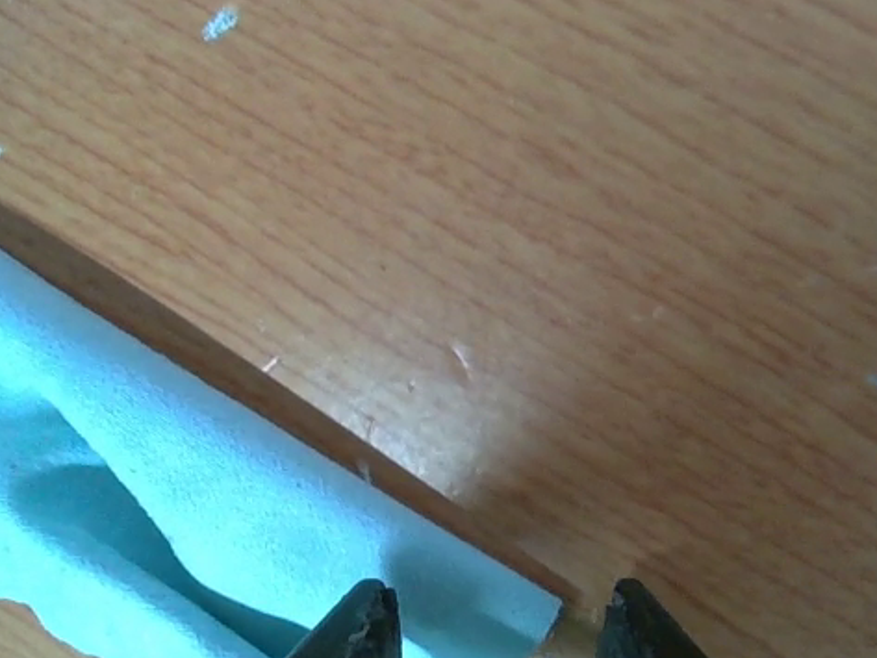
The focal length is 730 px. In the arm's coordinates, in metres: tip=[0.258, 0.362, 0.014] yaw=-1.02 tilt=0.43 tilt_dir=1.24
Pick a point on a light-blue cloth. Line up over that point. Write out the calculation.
Light-blue cloth: pixel (78, 482)
Where the gripper would land: (502, 602)
Error right in the picture ≈ -0.065 m
Error up in the picture ≈ 0.012 m
Picture right, in the arm's axes = (cos(yaw), sin(yaw)) = (cos(-1.02), sin(-1.02)) = (0.523, -0.852)
Picture up, in the arm's axes = (-sin(yaw), cos(yaw)) = (0.852, 0.523)
Move = error right · picture right + error up · picture up = -0.065 · (0.523, -0.852) + 0.012 · (0.852, 0.523) = (-0.024, 0.062) m
Goal = tip + move = (0.258, 0.362) + (-0.024, 0.062) = (0.234, 0.424) m
Distance to move = √((-0.024)² + 0.062²) = 0.066 m
Lined up already (within 0.02 m)? 0.066 ≥ 0.02, so no
